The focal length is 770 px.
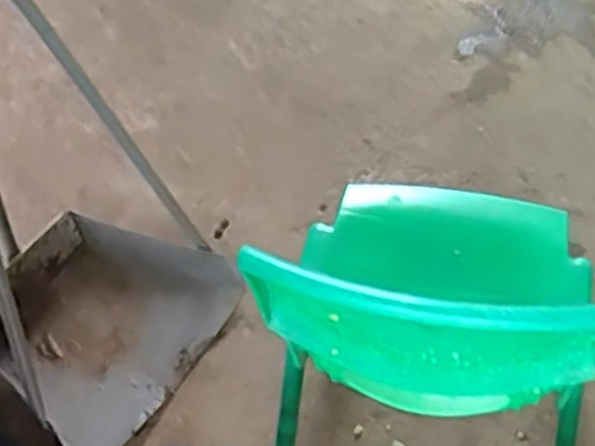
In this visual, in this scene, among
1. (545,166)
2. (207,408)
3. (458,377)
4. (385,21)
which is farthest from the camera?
(385,21)

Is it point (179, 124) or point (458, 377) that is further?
point (179, 124)

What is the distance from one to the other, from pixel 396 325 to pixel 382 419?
0.425m

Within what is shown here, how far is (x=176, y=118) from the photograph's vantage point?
4.564ft

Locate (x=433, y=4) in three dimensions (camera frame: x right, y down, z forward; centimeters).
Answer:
(27.2, -43.7, 152.6)

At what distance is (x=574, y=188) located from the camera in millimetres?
1158

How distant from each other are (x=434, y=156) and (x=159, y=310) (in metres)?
0.499

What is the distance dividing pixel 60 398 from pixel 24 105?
607 millimetres

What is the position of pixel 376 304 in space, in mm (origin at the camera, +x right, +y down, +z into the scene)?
(54, 55, 520)

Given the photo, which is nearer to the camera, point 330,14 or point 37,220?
point 37,220

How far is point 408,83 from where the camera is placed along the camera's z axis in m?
1.383

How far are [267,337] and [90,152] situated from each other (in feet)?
1.623

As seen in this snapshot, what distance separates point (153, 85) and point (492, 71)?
0.614 metres

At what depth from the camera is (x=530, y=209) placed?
861 mm

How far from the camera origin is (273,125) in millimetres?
1349

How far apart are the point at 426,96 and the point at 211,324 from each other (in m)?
0.559

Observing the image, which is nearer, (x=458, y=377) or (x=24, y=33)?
(x=458, y=377)

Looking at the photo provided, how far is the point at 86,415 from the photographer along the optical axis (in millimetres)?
1042

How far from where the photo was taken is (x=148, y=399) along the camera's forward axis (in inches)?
41.69

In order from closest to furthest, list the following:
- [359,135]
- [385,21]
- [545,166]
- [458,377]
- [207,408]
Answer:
[458,377] < [207,408] < [545,166] < [359,135] < [385,21]

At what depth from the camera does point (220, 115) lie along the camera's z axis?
1.378m

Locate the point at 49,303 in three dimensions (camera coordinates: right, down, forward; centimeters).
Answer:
(-36.0, 11.8, 118.2)

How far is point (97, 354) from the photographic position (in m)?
1.115
